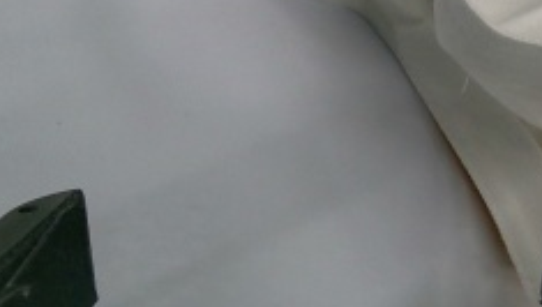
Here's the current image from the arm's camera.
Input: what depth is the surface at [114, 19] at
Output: about 17.7 cm
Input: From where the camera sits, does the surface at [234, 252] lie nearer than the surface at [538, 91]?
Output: nope
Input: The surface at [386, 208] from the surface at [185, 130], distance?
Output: about 7.4 cm
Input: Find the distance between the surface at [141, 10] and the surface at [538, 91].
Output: about 13.0 cm
